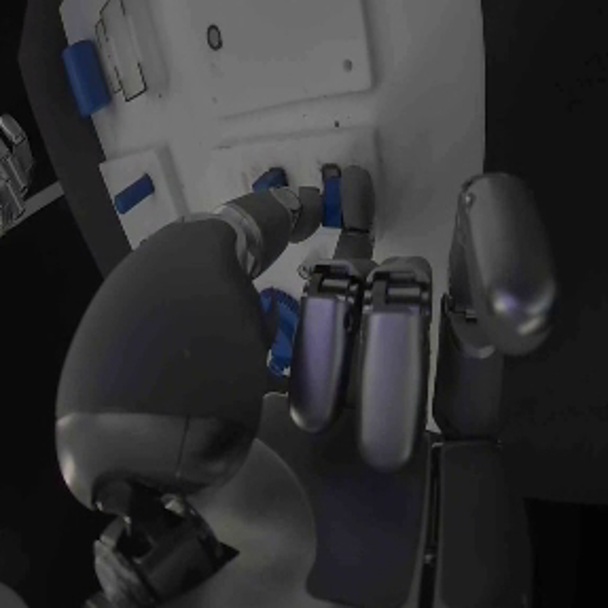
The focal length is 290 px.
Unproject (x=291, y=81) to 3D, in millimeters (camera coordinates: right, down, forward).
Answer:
(-5, -89, 127)

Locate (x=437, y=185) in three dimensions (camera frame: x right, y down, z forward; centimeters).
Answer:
(6.7, -4.5, 13.0)

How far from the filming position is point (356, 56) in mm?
106

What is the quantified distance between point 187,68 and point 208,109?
3.4 cm

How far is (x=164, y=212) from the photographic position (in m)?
0.25

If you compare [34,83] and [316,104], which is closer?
[316,104]

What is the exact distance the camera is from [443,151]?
11.9cm

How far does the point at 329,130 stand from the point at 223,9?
3.23 inches

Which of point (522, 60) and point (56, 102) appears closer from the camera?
point (522, 60)

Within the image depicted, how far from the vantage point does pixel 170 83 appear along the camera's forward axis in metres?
0.17

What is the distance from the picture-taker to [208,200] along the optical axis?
221mm

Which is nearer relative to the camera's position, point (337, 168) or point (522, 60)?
point (522, 60)

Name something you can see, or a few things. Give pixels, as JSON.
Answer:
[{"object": "small blue peg", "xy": [327, 191]}]

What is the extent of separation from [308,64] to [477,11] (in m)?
0.08

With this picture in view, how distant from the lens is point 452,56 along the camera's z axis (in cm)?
9.4

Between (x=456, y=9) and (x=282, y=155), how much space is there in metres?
0.11

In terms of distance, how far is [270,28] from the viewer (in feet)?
0.37

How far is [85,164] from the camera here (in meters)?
0.35
